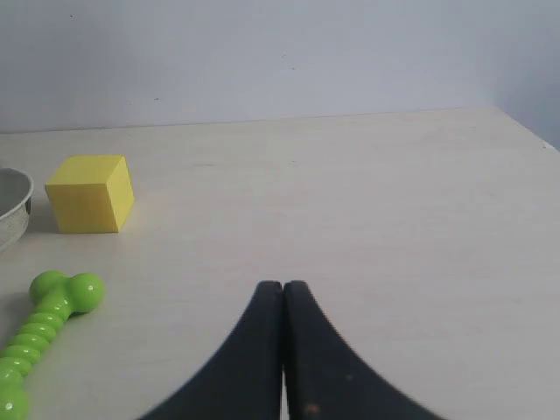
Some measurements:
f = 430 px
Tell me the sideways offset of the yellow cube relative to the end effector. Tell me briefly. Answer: From here, 17.7 cm left.
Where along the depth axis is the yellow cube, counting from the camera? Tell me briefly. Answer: Its depth is about 41.2 cm.
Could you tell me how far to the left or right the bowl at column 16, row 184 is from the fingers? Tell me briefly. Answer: Looks like 26.1 cm left.
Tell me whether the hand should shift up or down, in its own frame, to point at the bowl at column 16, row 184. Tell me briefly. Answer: Shift down.
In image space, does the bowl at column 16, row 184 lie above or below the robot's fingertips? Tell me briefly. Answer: The bowl at column 16, row 184 appears above the robot's fingertips in the 2D image.
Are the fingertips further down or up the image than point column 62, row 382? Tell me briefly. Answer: In the image, the fingertips appear further up.
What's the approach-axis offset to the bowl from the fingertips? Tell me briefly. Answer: That'd be 31.5 cm.
